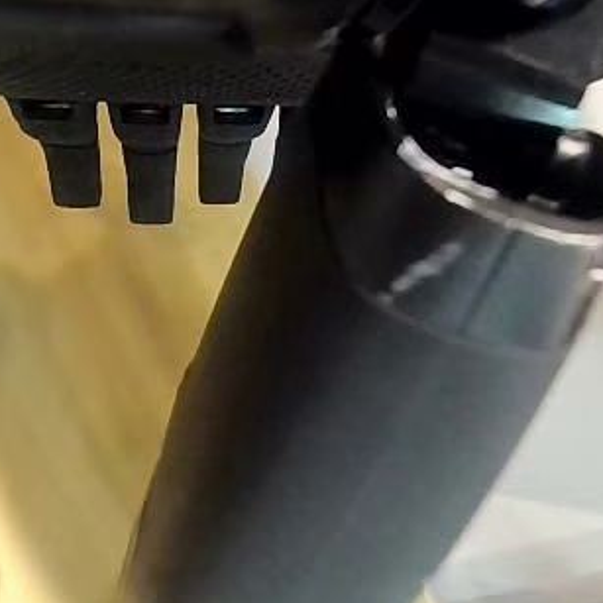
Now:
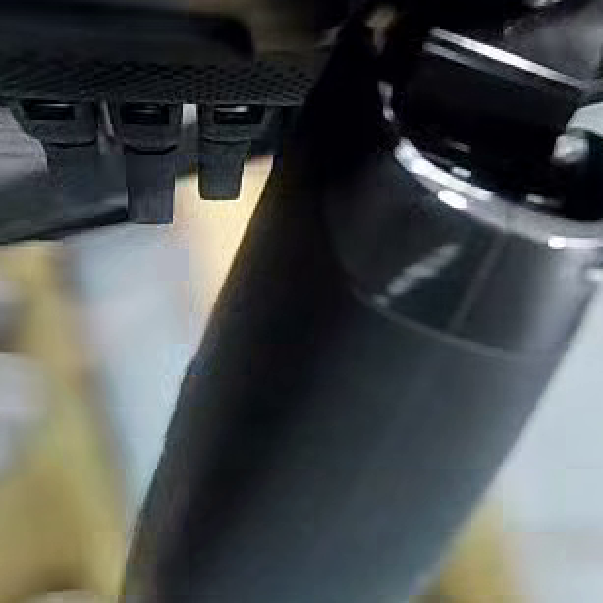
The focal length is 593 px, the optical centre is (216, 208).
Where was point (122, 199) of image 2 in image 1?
on the gripper
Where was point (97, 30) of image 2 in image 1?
on the gripper
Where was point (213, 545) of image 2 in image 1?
on the gripper
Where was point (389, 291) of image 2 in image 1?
on the gripper
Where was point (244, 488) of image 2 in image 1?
on the gripper
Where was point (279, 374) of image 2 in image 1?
on the gripper
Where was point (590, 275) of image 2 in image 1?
on the gripper
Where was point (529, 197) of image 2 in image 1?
on the gripper
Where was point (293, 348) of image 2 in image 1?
on the gripper
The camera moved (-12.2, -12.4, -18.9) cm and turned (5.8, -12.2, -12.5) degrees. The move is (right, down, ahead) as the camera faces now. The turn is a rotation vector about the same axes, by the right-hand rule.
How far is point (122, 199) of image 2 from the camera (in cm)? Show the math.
Match in image 1: it moves with the camera, so can't triangulate
Depth by eye: about 15.5 cm
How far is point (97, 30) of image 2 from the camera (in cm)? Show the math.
Match in image 1: it moves with the camera, so can't triangulate
Depth by eye: about 6.6 cm
